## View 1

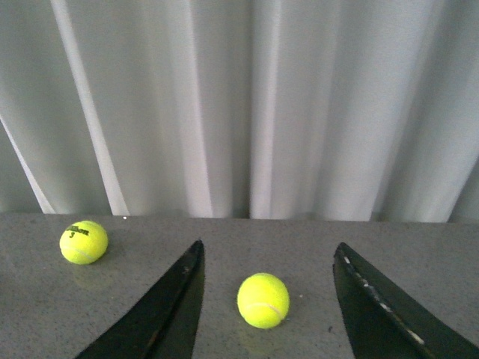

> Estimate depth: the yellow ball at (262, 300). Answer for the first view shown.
14.2 inches.
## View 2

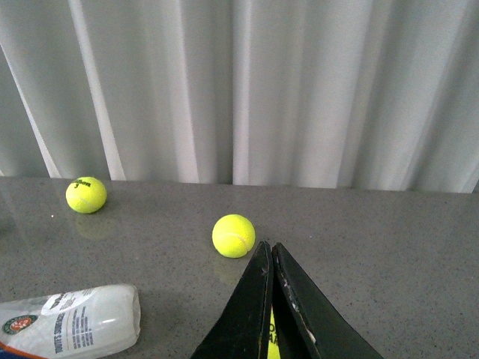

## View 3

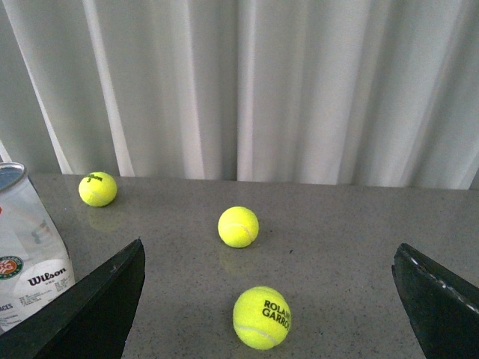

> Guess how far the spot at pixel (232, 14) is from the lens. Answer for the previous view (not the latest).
The camera is 20.3 inches from the spot at pixel (232, 14).
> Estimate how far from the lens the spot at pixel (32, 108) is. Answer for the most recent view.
Roughly 25.7 inches.
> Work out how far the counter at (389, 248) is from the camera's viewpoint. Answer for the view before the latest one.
I'd estimate 19.9 inches.
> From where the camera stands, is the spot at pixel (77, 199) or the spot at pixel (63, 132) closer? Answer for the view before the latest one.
I'd say the spot at pixel (77, 199).
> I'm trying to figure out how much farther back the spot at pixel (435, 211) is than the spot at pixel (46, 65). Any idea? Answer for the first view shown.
Roughly 4.5 inches.
